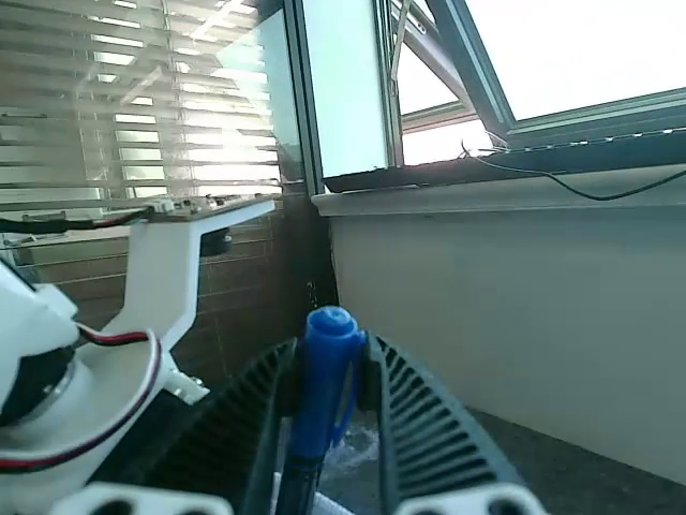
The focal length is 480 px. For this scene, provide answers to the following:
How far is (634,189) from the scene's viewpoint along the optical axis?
392 mm

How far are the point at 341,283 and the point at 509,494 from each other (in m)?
0.716

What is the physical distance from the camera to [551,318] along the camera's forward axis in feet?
1.649

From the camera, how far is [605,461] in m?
0.459

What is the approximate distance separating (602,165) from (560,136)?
59.4 centimetres

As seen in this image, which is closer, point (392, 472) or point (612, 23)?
point (392, 472)

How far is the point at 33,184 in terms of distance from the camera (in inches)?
22.58

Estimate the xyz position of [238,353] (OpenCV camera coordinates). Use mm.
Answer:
(-180, 146, 739)

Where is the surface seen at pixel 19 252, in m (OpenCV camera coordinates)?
(-0.395, -0.006, 0.568)

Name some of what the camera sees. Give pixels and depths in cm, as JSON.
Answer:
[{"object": "pen", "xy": [322, 386], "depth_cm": 12.5}]

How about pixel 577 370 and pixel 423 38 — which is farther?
pixel 423 38

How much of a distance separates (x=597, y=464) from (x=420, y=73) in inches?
38.81

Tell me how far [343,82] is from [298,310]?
15.51 inches

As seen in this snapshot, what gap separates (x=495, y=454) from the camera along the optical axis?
87 millimetres

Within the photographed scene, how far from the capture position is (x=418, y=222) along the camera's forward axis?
24.32 inches

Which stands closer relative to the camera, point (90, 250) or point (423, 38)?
point (90, 250)

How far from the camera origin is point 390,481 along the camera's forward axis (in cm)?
8.1

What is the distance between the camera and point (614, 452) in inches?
18.29
